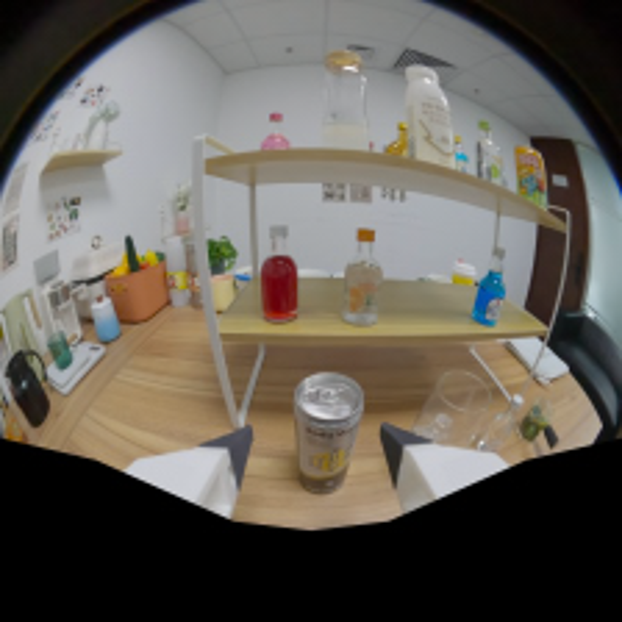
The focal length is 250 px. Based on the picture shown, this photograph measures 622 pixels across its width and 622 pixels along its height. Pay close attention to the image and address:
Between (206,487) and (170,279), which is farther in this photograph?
(170,279)

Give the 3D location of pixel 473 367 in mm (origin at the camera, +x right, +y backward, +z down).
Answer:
(341, -417, 116)

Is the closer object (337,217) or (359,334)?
(359,334)

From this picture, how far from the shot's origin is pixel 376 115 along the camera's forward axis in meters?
1.482

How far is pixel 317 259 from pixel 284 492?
6.380ft

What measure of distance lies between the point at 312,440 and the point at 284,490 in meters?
0.121

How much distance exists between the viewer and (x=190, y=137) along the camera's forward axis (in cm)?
117.5

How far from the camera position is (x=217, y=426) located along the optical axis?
0.991 ft

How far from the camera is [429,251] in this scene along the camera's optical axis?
1981mm

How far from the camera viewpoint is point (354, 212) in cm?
186.8

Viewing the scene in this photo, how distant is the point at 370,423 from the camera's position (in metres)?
0.316

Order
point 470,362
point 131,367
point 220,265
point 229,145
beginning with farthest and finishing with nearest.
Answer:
point 229,145
point 220,265
point 470,362
point 131,367

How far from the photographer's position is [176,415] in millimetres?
309

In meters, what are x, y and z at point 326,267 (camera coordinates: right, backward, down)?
(0.131, -2.076, -0.388)

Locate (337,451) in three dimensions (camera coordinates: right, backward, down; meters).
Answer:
(0.021, -0.172, 0.111)

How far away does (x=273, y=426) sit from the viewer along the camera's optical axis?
0.312 meters

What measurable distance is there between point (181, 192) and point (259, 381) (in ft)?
4.186

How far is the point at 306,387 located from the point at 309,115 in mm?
2156

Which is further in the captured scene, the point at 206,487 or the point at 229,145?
the point at 229,145

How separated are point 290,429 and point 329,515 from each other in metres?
0.140

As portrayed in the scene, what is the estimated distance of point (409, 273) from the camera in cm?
207.5

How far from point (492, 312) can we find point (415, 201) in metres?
1.958

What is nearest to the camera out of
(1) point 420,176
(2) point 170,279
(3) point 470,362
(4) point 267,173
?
(1) point 420,176
